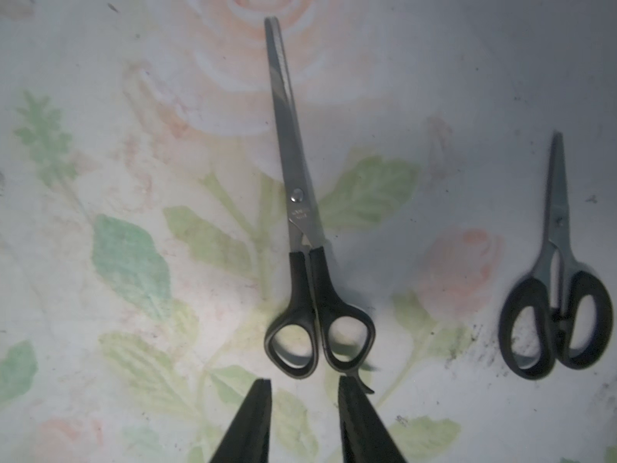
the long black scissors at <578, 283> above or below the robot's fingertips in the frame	above
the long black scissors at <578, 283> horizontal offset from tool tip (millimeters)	right 146
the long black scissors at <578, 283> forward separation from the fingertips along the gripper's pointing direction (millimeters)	49
